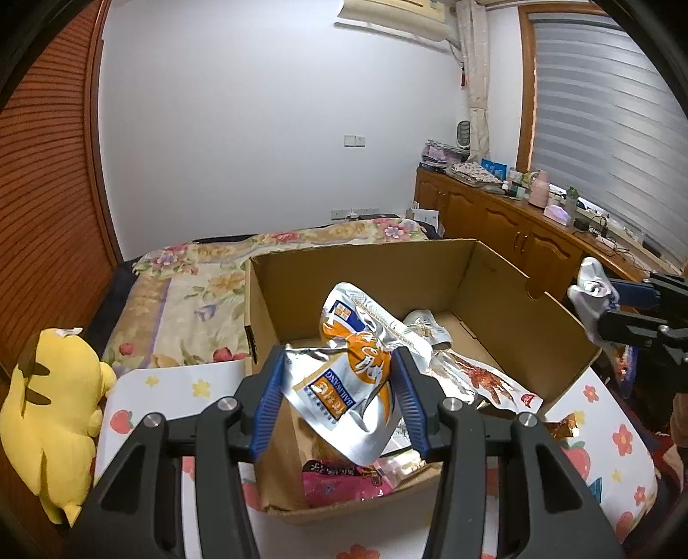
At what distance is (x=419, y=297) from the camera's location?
1.159ft

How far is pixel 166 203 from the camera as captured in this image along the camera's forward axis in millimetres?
1545

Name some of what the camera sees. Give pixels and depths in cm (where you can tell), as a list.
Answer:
- yellow plush toy [56, 413]
- floral cover [194, 293]: 81.9 cm
- open cardboard box [533, 318]: 24.4 cm

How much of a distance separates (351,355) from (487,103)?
2304 mm

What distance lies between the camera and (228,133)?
145.5cm

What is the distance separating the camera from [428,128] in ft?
6.084

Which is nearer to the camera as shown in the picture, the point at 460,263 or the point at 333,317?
the point at 333,317

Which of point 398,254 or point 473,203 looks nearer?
point 398,254

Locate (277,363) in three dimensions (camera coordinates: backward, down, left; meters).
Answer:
(-0.103, 0.032, 0.026)

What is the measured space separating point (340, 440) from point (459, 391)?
0.594 ft

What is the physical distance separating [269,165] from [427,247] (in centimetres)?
170.5

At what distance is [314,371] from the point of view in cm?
10.5

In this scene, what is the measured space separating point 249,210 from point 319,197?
543 millimetres

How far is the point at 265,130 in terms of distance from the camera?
153.2cm

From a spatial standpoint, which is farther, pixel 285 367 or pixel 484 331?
pixel 484 331

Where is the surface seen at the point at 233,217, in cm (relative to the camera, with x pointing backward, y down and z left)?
(-180.8, -50.0, 80.7)

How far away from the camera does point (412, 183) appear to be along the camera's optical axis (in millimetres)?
2115

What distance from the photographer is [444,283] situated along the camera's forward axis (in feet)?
1.161
